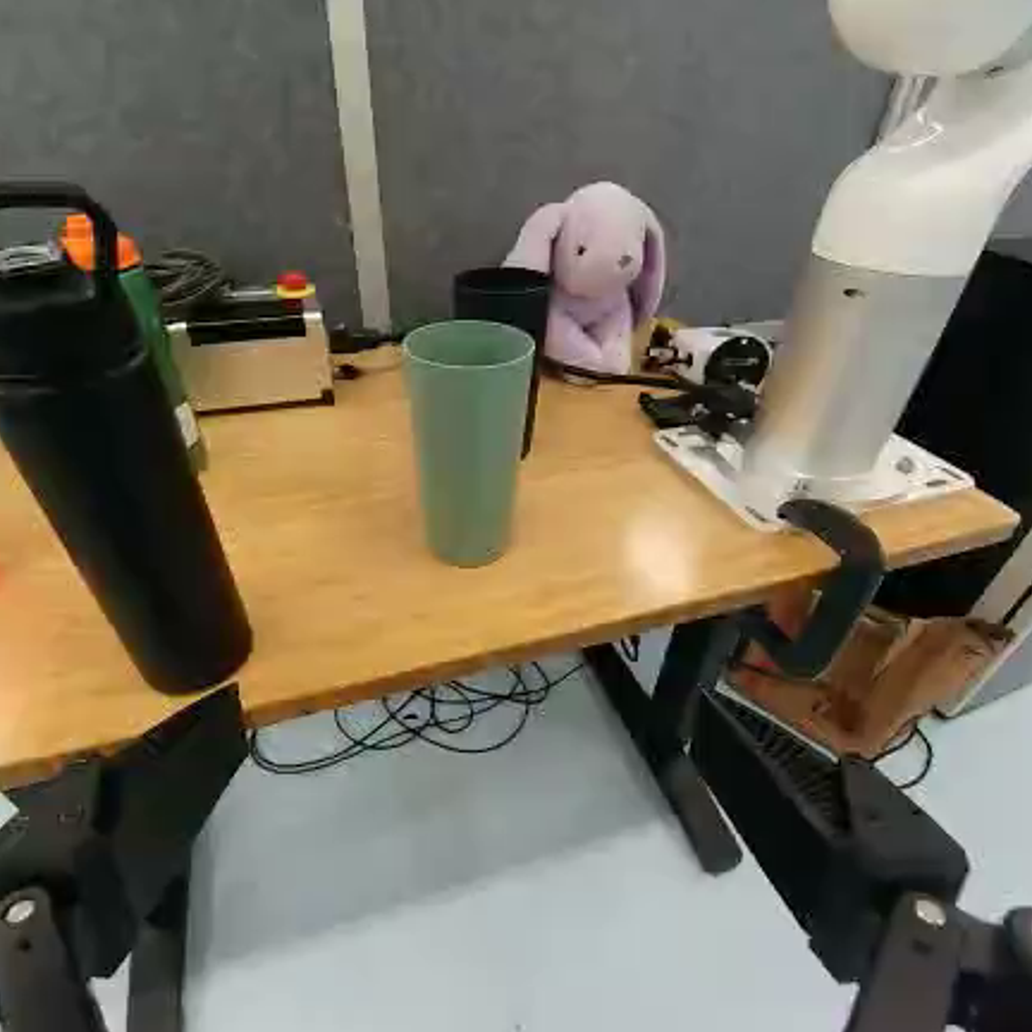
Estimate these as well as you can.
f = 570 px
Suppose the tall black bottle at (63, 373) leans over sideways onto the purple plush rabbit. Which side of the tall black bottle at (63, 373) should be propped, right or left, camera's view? right
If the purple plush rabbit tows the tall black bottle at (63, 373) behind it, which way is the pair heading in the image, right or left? right
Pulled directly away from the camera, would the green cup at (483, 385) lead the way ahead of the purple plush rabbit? no
